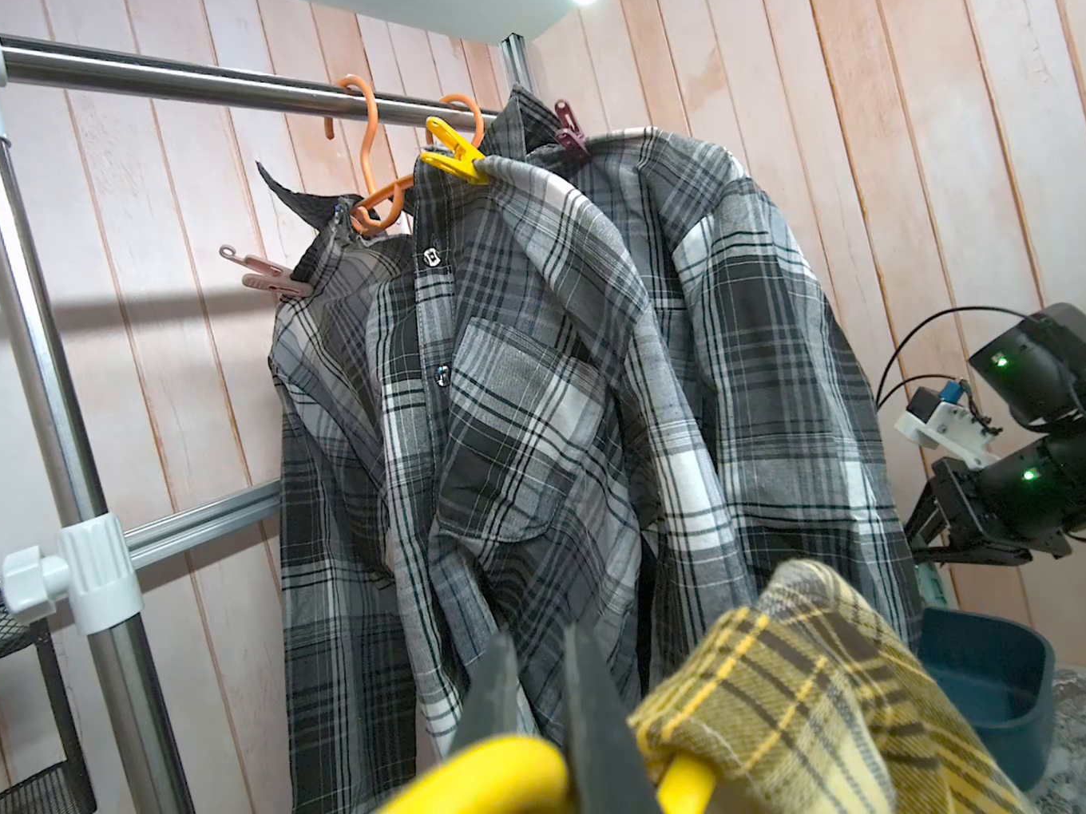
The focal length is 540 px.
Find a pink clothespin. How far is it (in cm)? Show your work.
Pixel: (572, 137)
Edge pixels: (554, 104), (580, 157)
Span in pixels = sqrt((580 - 554)^2 + (157 - 104)^2) = 59 px
Actual span ≈ 4.4 cm
Depth = focal length * actual span / span in pixels = 540 * 4.4 / 59 = 40.3 cm
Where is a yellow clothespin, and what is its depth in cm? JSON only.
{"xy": [455, 163], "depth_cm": 32.2}
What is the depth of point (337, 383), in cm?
46.4
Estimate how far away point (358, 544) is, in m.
0.478
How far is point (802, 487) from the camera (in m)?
0.341
